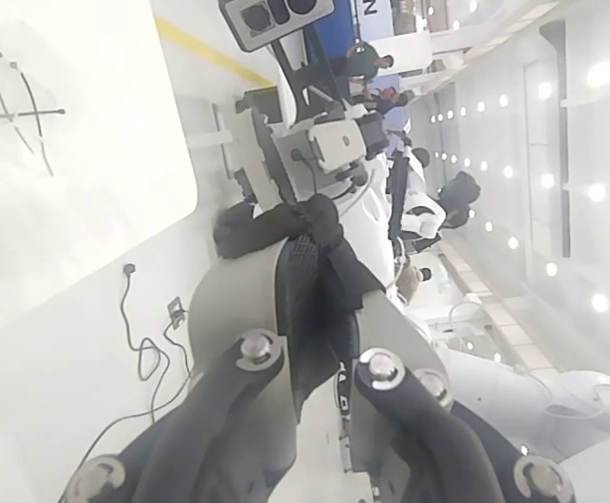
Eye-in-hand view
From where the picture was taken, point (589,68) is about 5080 mm away.
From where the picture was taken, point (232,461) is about 83 mm away.
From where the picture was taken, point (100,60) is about 534 mm away.
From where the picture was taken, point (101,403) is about 1476 mm away.
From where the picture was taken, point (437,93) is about 6834 mm away.
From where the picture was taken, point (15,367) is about 1177 mm away.
